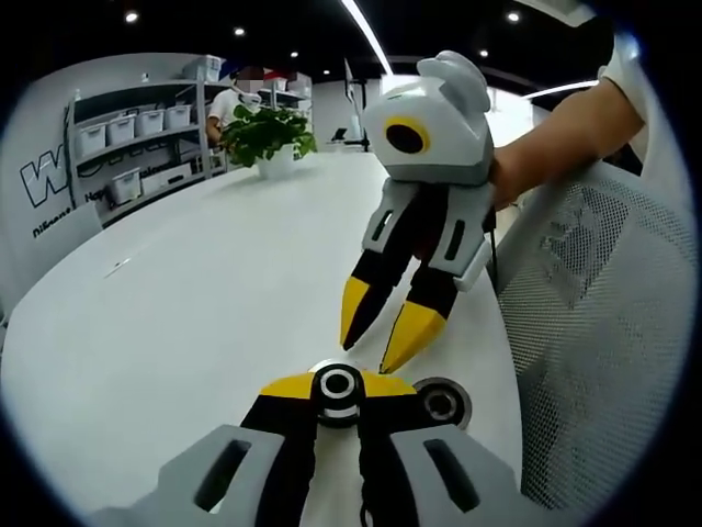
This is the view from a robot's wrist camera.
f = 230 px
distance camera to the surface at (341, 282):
23.7cm
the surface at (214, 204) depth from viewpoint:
55.4cm
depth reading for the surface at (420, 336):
12.0cm
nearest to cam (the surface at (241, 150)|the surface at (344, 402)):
The surface at (344, 402)
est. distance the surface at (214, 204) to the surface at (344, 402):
62.7cm
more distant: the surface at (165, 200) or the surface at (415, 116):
The surface at (165, 200)
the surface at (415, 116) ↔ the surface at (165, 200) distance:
111.2cm
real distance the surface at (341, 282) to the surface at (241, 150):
72.5cm
